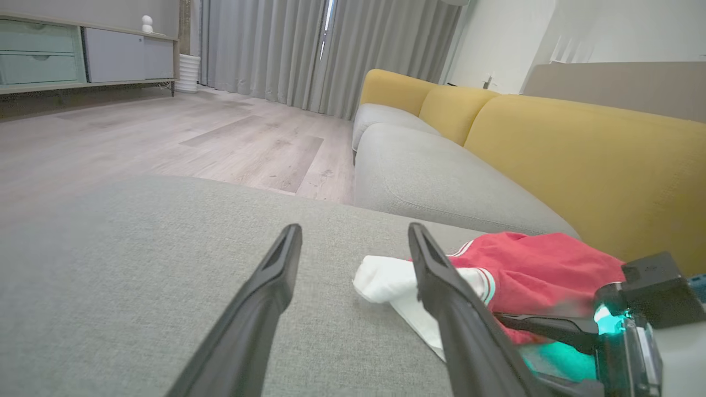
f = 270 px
Q1. The spot at pixel 183,38 and the spot at pixel 385,62: which is further from the camera?
A1. The spot at pixel 385,62.

Q2. Please report the distance between the lens and the spot at pixel 325,298.
A2. Roughly 24 cm.

Q3. How far does the camera sit from the spot at pixel 122,46?
A3. Roughly 171 cm.

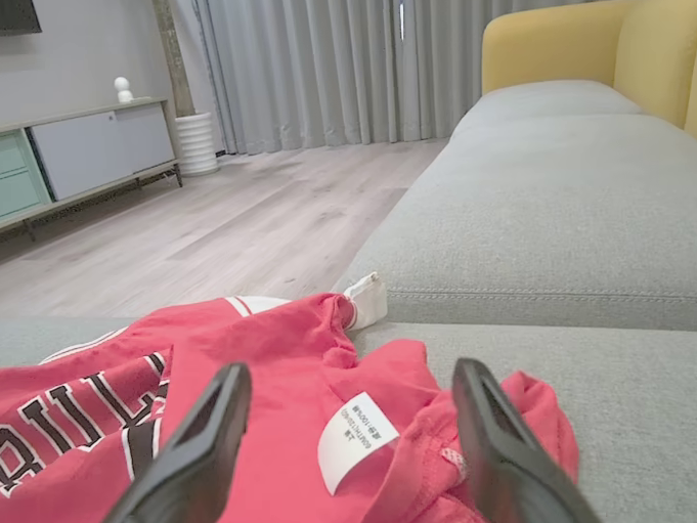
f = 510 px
Q4. The spot at pixel 30,302 and the spot at pixel 185,161: which is further from the camera?
A4. The spot at pixel 185,161.

Q5. Please report the distance between the lens and the spot at pixel 321,88.
A5. Roughly 370 cm.

Q6. How far does the camera sit from the spot at pixel 7,55?
A6. Roughly 243 cm.

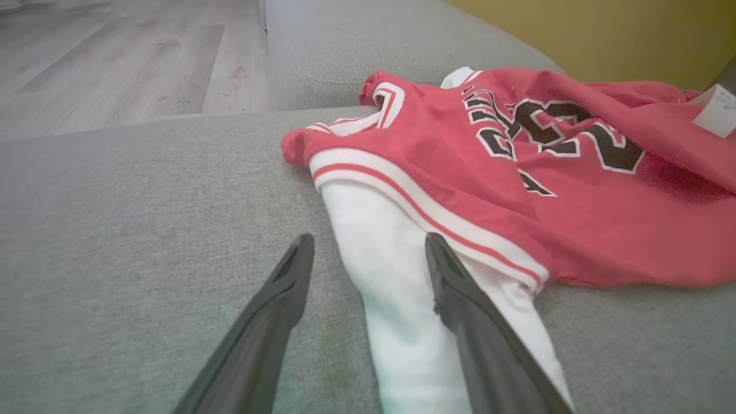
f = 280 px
Q7. The spot at pixel 69,121 and the spot at pixel 503,299: which is further from the camera?
A7. The spot at pixel 69,121.

Q8. Please report the distance between the lens and the spot at pixel 329,312.
A8. Roughly 12 cm.

Q9. How far does the camera sit from the spot at pixel 245,259?
A9. Roughly 13 cm.

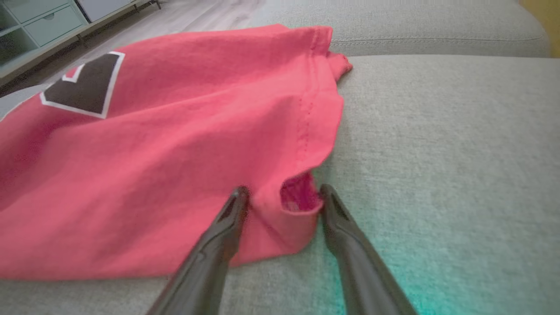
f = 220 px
Q10. The spot at pixel 104,263 and the spot at pixel 194,21: which is further from the camera?
A10. The spot at pixel 194,21.

Q11. Please report the distance between the lens and the spot at pixel 61,182.
A11. Roughly 12 cm.

Q12. How far does the camera sit from the spot at pixel 99,83?
A12. Roughly 13 cm.

